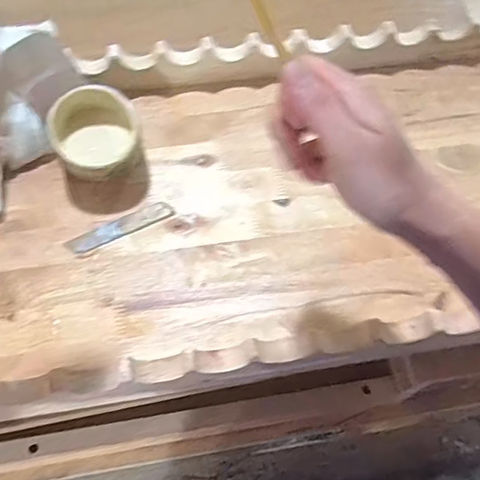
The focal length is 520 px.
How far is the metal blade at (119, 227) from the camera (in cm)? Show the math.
Edges: (68, 249), (171, 205)
Real size ≈ 10.7 cm
Size in pixels = √((171 - 68)² + (249 - 205)²) = 112 px
Depth = focal length × real size / size in pixels = 520 × 10.7 / 112 = 49.7 cm
